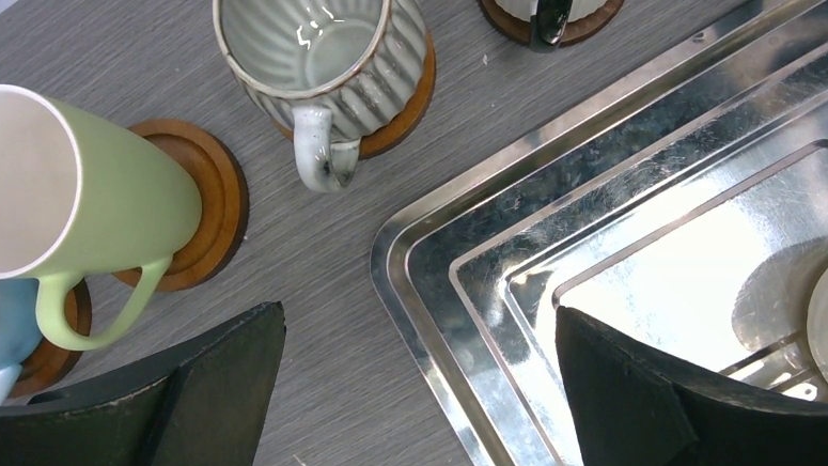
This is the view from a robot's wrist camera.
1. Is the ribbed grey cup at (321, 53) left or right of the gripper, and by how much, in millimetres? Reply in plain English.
The lateral move that lines the hand up with the ribbed grey cup at (321, 53) is 61 millimetres left.
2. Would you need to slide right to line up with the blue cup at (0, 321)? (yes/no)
no
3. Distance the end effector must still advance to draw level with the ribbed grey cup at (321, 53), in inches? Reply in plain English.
The axial distance from the jaws to the ribbed grey cup at (321, 53) is 7.5 inches.
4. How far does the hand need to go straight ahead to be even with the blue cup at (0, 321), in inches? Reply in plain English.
Ignoring sideways offset, the blue cup at (0, 321) is ahead of the fingertips along the gripper's axis by 2.4 inches.
